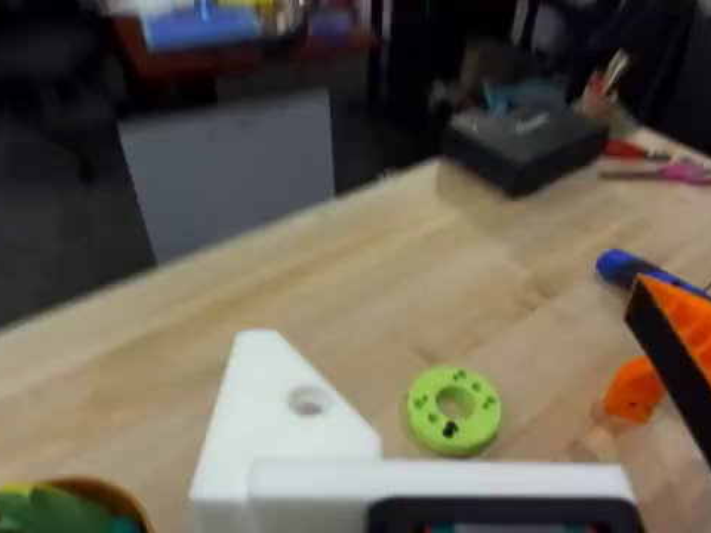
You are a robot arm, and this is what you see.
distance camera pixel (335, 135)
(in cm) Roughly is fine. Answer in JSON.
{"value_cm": 249}
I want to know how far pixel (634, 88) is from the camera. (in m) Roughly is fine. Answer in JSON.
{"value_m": 1.61}
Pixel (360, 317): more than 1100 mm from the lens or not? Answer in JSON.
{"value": false}
